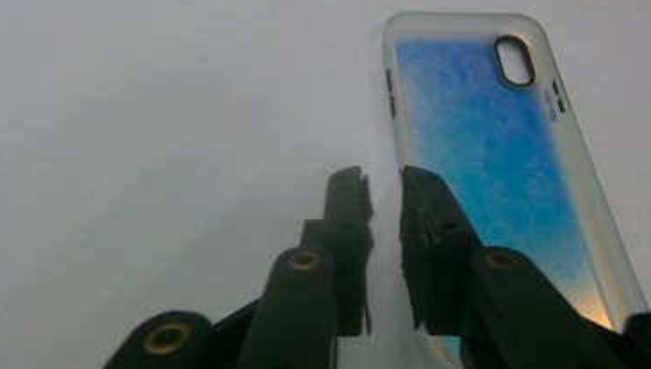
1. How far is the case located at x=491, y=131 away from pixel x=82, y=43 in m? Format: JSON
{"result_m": 0.172}
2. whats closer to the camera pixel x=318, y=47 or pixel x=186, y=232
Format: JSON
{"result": "pixel x=186, y=232"}
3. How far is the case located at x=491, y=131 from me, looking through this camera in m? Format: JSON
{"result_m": 0.157}
